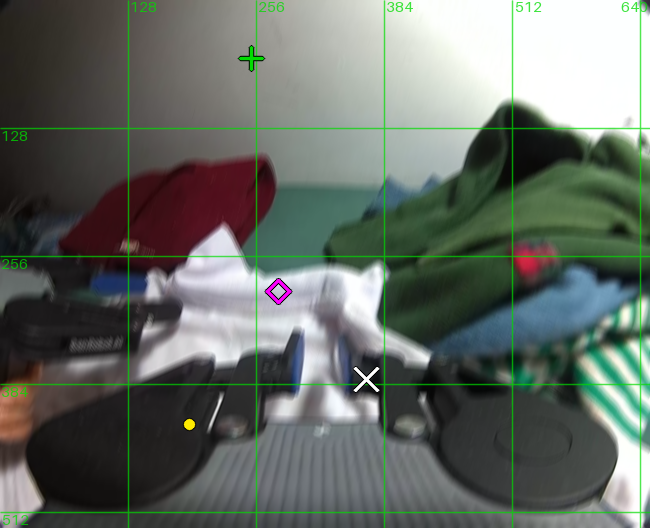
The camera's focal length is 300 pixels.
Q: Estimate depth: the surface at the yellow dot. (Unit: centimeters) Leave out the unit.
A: 5.3
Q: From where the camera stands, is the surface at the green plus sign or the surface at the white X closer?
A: surface at the white X
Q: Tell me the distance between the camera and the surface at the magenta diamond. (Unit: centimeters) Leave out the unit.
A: 19.4
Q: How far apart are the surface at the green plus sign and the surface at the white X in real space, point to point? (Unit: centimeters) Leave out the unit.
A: 42.0
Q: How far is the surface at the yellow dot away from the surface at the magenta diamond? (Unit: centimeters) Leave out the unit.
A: 14.1
